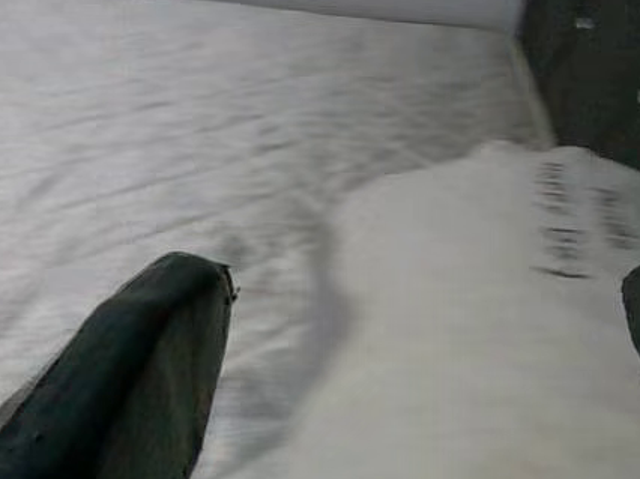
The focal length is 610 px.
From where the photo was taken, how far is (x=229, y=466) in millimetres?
476

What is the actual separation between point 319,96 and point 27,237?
0.47m

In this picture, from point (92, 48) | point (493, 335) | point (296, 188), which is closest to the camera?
point (493, 335)

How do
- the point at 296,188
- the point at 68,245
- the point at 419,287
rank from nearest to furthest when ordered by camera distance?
1. the point at 419,287
2. the point at 68,245
3. the point at 296,188

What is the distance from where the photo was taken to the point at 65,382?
0.07 meters

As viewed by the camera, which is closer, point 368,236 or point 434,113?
point 368,236

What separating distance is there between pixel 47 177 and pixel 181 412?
0.76 metres

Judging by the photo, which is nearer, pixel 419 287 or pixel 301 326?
pixel 419 287

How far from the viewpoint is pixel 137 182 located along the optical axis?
76.6 centimetres

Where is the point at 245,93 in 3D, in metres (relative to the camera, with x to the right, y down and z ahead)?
(-0.113, -0.224, 0.969)

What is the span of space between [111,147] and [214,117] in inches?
5.88

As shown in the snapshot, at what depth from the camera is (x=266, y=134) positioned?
34.43 inches

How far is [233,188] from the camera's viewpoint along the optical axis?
0.77 meters

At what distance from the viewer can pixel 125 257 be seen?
0.66 m

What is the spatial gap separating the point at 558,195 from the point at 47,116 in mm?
721

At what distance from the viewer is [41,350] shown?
0.56 m

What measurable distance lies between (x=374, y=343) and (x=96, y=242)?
1.315 feet

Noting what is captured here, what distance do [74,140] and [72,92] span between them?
144 millimetres

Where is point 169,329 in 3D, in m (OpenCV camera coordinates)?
(-0.018, 0.011, 0.077)

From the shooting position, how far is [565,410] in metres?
0.28

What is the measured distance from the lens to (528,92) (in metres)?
1.00

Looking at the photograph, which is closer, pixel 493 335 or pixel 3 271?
pixel 493 335

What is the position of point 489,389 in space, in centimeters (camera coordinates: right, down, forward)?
(8.6, 7.7, 30.8)
